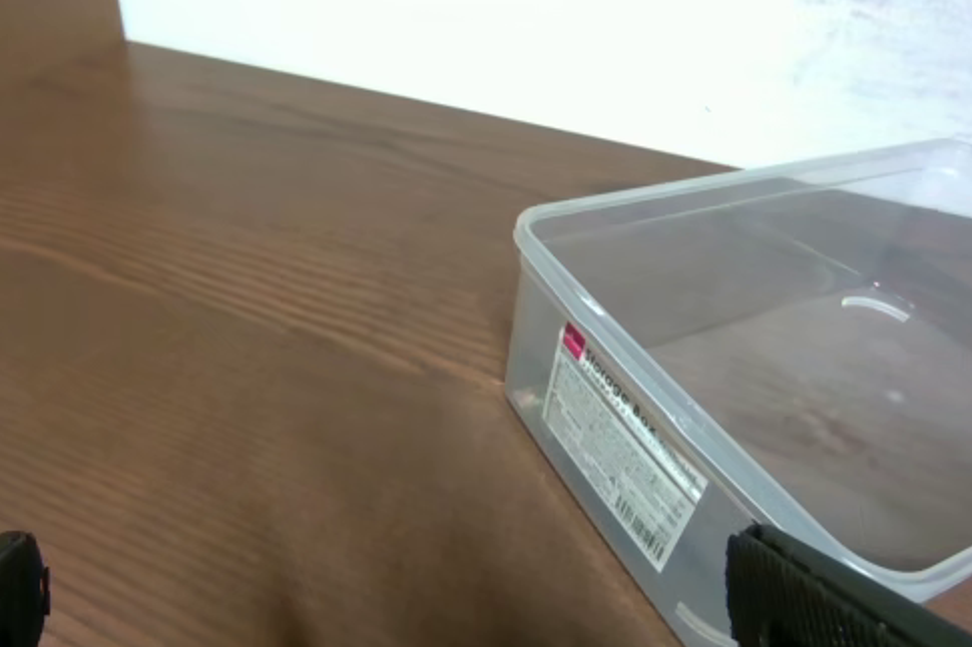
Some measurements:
Looking down the gripper's axis, the fingertips are behind the container near (780,359) by 10 in.
The left-right offset of the container near (780,359) with respect to the end effector is 8 in to the right.
